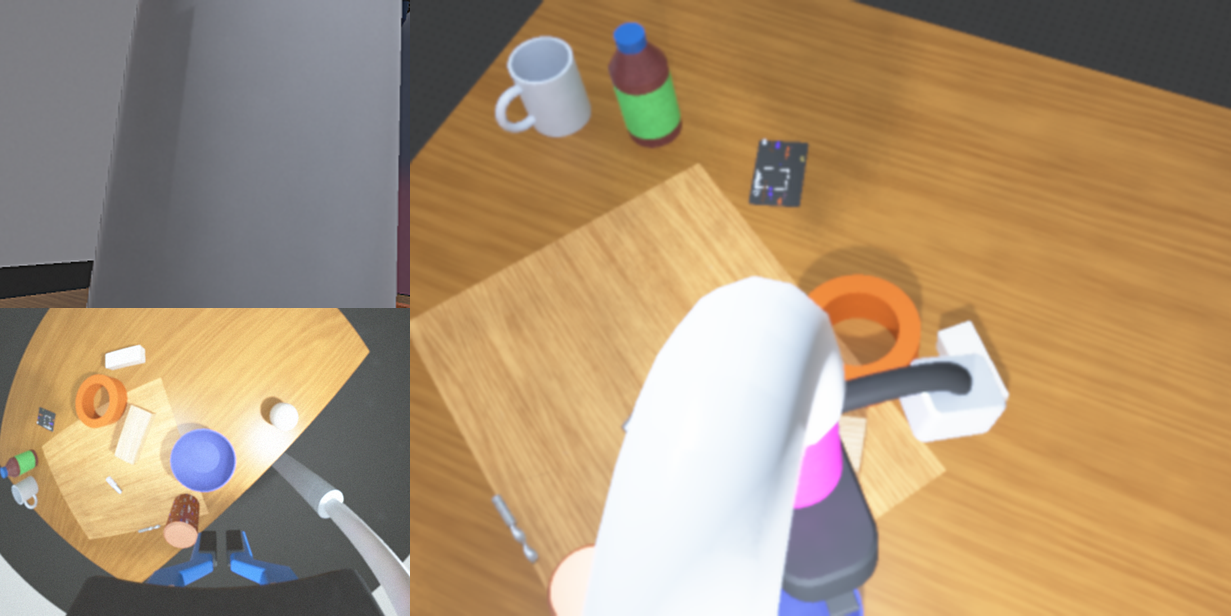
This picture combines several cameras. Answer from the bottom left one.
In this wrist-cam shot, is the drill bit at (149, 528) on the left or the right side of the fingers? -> Left.
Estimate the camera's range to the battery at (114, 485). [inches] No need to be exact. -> Approximately 16 in.
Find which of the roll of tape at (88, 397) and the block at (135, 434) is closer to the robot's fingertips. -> The block.
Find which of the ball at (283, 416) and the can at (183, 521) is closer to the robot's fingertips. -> The can.
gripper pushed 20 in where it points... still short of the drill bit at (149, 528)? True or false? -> False.
